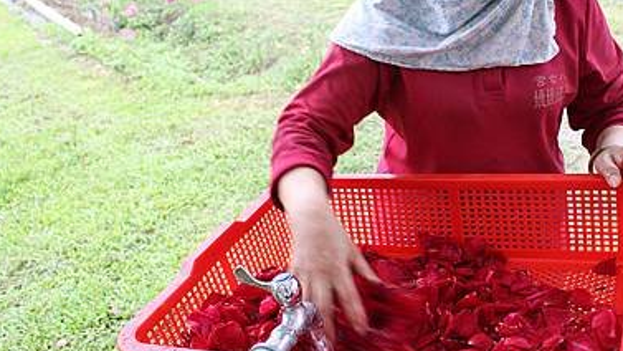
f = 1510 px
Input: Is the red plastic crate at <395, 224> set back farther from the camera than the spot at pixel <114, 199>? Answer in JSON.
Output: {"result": false}
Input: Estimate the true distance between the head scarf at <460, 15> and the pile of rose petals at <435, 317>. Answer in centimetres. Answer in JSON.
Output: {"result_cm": 40}
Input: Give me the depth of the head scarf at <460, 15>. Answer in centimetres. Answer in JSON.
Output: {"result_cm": 200}
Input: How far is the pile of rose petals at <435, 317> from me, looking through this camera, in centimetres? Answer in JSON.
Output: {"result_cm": 195}
